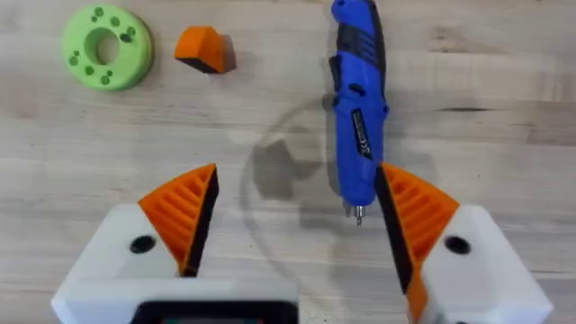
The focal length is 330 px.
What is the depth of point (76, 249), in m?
0.382
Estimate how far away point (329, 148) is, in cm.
35.8
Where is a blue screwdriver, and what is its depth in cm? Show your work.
Location: (358, 59)
Edges: (335, 113), (388, 110)
Size in the image = √((388 - 335)² + (113 - 110)²) = 53 px
Real size ≈ 5.3 cm
Depth = focal length × real size / size in the image = 330 × 5.3 / 53 = 33.0 cm
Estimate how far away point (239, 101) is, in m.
0.357
